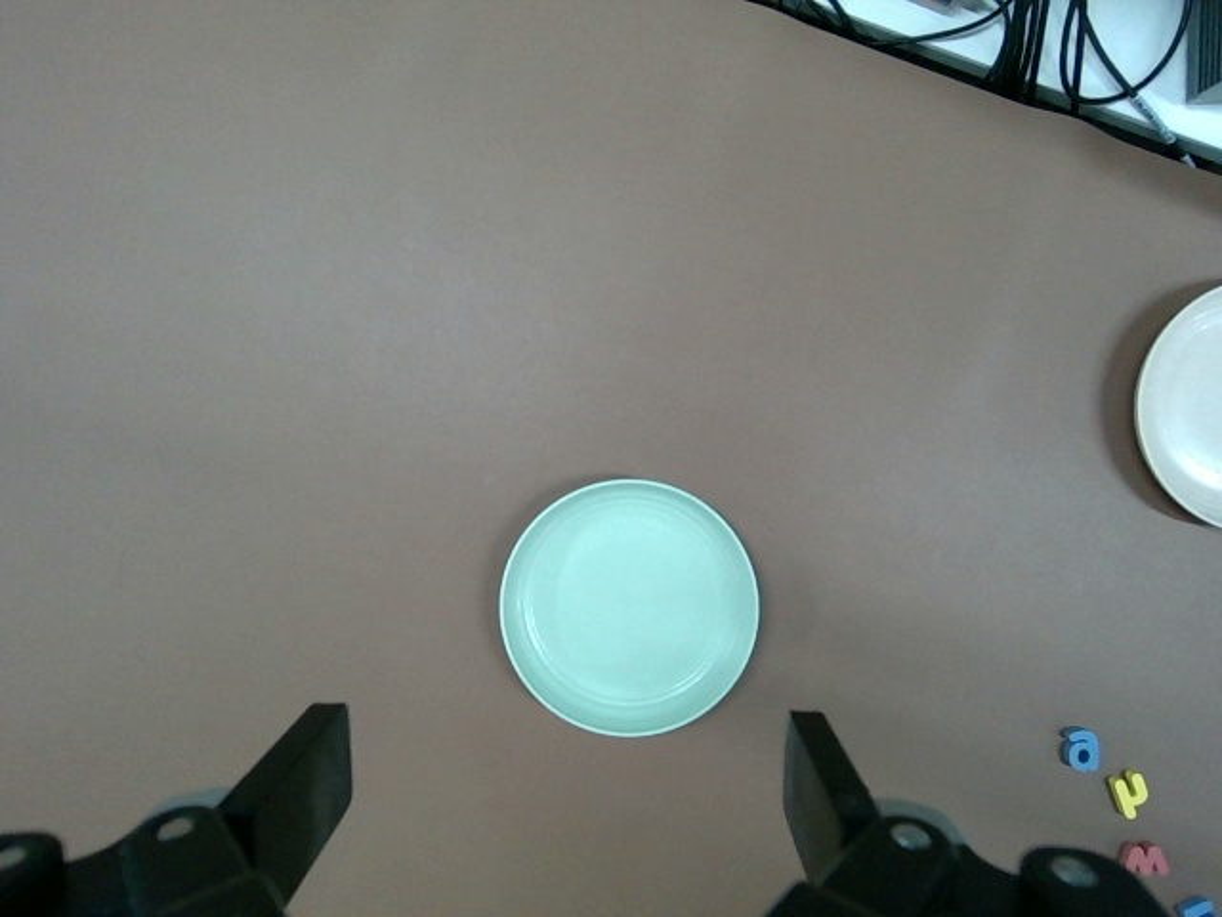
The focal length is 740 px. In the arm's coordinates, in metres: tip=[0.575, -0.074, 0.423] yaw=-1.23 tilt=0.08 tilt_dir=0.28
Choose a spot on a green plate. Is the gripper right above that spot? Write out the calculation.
Green plate: at (631, 597)
Where the gripper would land: (603, 542)
Offset right in the image ≈ 0.021 m
Offset up in the image ≈ -0.045 m
Image right, in the arm's axes = (cos(yaw), sin(yaw)) = (cos(-1.23), sin(-1.23)) = (0.334, -0.942)
Image up, in the arm's axes = (-sin(yaw), cos(yaw)) = (0.942, 0.334)
Move = offset right · image right + offset up · image up = 0.021 · (0.334, -0.942) + (-0.045) · (0.942, 0.334) = (-0.035, -0.035) m
Target = tip + move = (0.575, -0.074) + (-0.035, -0.035) = (0.540, -0.109) m
Length of the move = √((-0.035)² + (-0.035)²) = 0.049 m
Lined up (within 0.02 m)? 0.049 ≥ 0.02, so no
